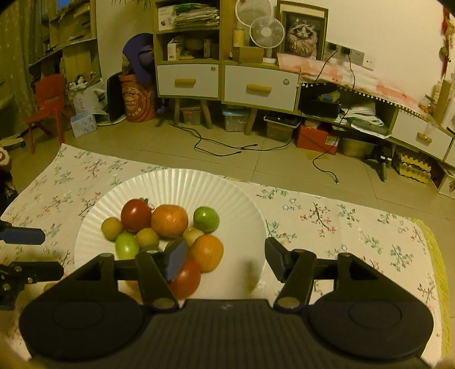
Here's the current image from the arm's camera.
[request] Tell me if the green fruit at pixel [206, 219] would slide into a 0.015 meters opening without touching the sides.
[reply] no
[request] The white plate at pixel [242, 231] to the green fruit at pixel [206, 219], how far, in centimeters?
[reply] 4.1 centimeters
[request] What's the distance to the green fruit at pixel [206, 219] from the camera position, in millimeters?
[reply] 224 millimeters
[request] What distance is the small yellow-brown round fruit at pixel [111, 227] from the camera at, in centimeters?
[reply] 20.3 centimeters
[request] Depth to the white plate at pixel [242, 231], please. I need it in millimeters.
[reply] 229 millimeters
